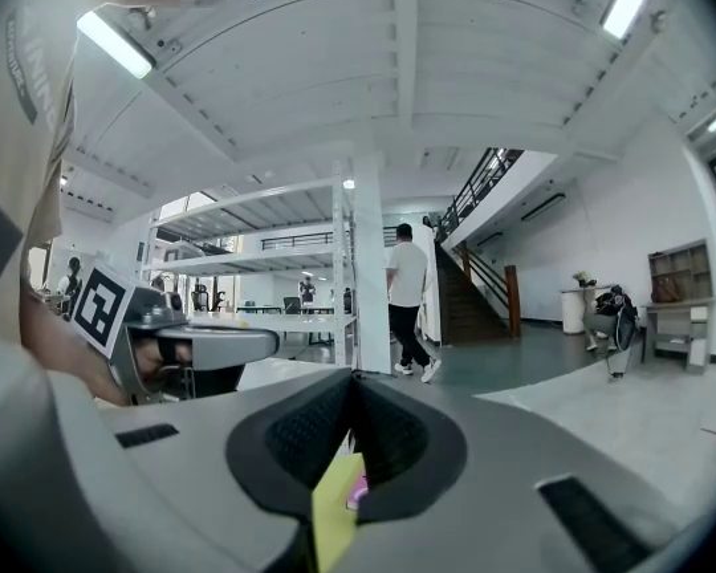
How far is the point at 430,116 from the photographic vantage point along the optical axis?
5.034 ft

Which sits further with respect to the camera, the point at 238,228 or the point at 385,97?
the point at 238,228

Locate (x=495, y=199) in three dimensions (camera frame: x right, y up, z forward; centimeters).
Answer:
(267.2, 161.8, 321.7)

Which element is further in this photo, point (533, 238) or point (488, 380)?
point (533, 238)

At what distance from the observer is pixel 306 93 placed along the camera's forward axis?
125.9 cm

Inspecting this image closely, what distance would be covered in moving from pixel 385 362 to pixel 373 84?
7.485ft

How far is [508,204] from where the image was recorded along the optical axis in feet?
9.676

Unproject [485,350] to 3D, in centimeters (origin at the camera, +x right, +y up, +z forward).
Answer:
(188.4, -97.9, 265.3)

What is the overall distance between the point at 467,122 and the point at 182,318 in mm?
2516

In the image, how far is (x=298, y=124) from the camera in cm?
160.2

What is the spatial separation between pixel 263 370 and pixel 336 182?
142.7 cm

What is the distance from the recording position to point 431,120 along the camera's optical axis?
60.78 inches

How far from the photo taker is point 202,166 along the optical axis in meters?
1.864

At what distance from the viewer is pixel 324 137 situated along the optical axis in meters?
1.662

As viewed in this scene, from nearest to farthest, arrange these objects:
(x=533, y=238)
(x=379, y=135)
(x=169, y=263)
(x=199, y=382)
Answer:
(x=199, y=382), (x=169, y=263), (x=379, y=135), (x=533, y=238)

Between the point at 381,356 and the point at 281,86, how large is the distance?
7.725 feet

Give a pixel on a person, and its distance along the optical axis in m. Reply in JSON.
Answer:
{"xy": [407, 297], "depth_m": 2.089}

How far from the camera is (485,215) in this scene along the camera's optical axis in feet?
12.128
